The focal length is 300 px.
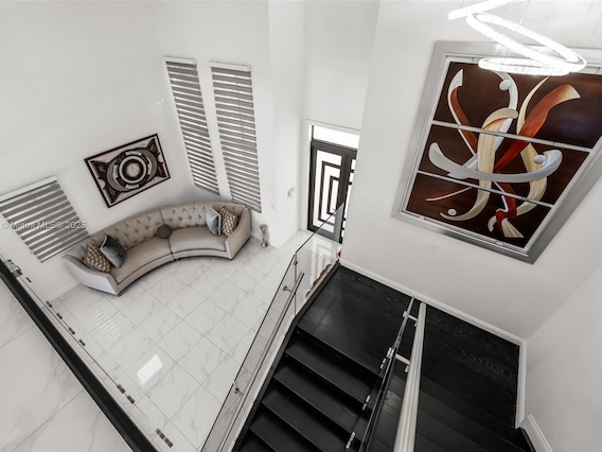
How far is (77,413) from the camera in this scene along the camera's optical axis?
2225mm

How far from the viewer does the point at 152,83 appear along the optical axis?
597 cm

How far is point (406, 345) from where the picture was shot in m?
3.65

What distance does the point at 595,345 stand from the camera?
239 cm

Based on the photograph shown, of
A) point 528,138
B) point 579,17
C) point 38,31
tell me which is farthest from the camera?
point 38,31

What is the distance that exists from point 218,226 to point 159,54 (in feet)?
12.0

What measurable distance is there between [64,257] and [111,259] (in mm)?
832

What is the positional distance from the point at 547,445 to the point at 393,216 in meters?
2.40

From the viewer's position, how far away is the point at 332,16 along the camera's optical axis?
479cm

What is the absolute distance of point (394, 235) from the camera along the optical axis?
374cm

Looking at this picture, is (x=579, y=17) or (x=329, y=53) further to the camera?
(x=329, y=53)

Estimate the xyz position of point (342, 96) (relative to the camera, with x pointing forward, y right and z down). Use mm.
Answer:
(5355, 736, -2315)

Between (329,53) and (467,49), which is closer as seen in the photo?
(467,49)

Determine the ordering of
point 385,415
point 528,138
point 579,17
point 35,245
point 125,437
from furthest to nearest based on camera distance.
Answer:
point 35,245, point 385,415, point 528,138, point 579,17, point 125,437

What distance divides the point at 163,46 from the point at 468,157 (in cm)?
592

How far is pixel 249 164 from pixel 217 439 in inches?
183

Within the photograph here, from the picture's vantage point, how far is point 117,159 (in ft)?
19.2

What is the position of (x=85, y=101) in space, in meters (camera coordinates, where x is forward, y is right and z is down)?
(5.13, -3.83, -2.21)

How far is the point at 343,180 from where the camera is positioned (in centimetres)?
636

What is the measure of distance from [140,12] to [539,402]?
26.2 feet

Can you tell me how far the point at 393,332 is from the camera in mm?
3816

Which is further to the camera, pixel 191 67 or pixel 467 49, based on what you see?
pixel 191 67

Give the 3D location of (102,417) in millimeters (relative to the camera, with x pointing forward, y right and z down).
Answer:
(2234, -1531, 1471)
